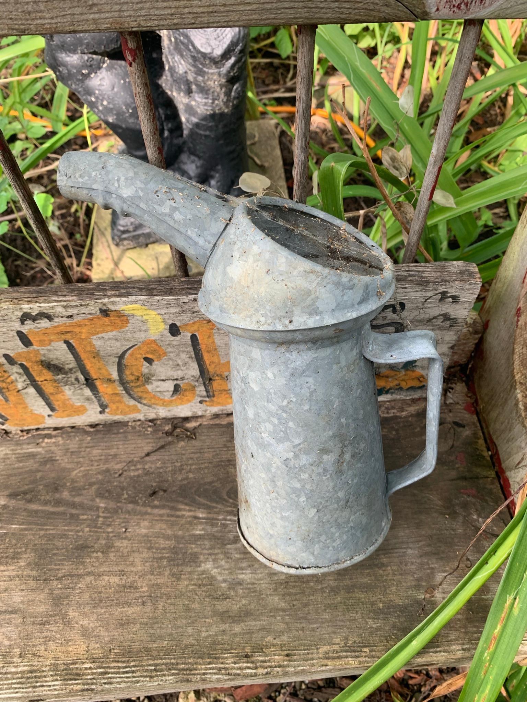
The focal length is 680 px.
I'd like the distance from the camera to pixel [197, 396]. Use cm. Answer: 65.2 cm
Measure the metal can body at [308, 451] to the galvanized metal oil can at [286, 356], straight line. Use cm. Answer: 7.5 cm
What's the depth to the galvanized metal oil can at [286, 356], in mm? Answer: 431 mm
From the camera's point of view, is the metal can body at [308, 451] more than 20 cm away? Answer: Yes
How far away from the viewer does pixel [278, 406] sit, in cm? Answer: 45.0 cm
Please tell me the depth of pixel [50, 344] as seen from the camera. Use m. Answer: 0.587 m
